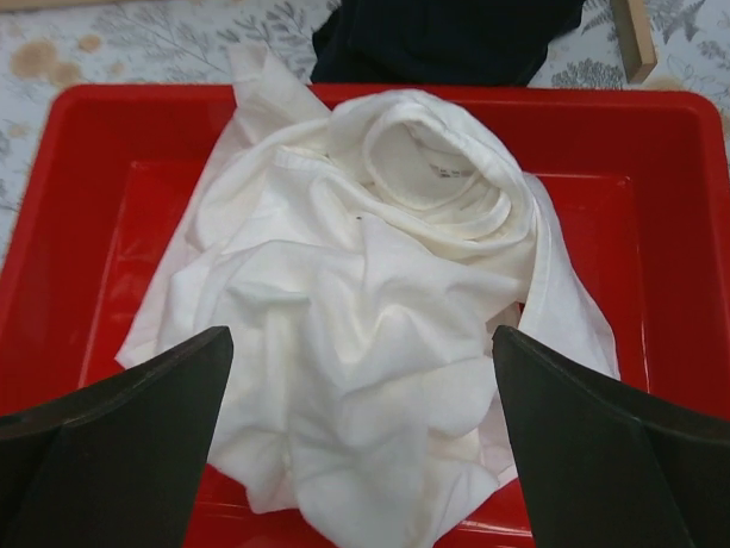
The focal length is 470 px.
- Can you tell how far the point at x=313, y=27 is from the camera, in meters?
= 0.421
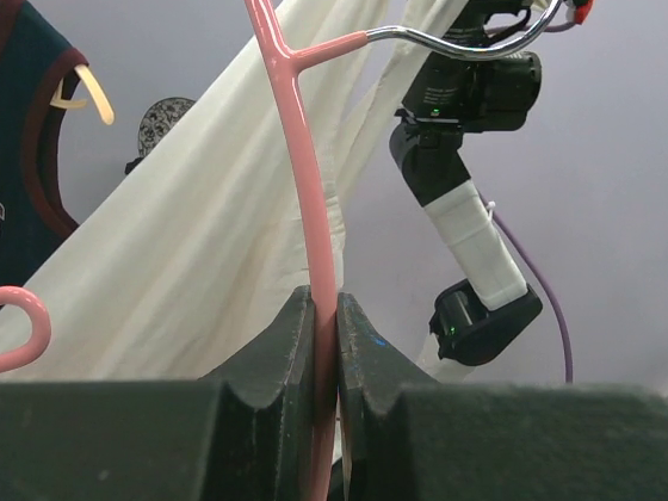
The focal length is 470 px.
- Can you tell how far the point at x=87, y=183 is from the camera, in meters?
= 0.969
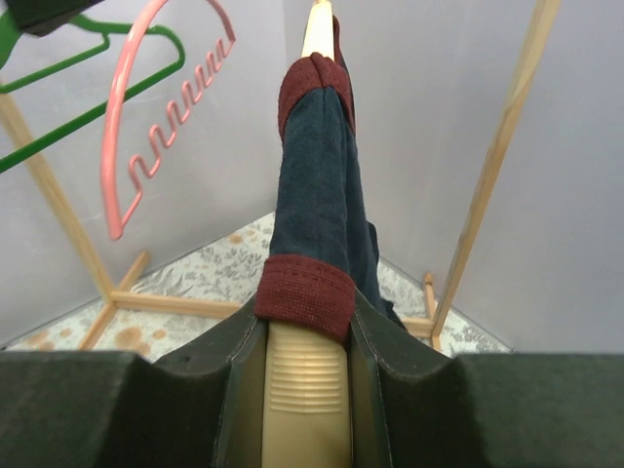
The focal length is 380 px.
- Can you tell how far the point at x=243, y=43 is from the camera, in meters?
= 0.726
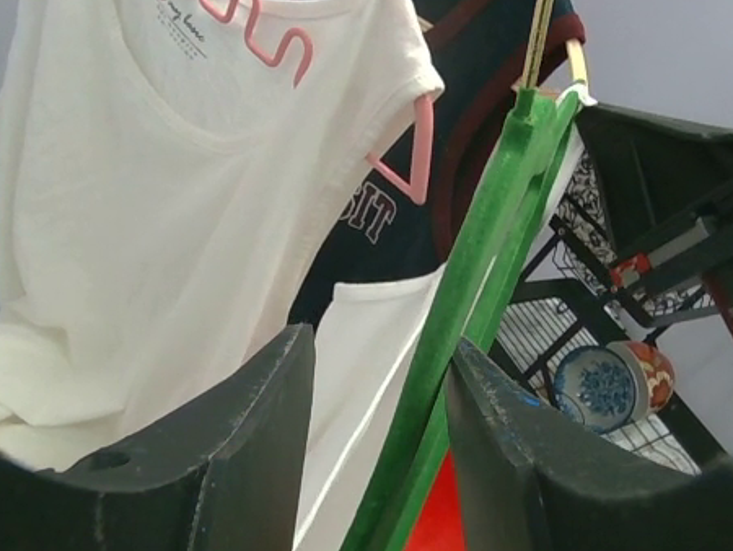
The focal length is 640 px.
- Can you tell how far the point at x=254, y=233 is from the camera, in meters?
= 0.407
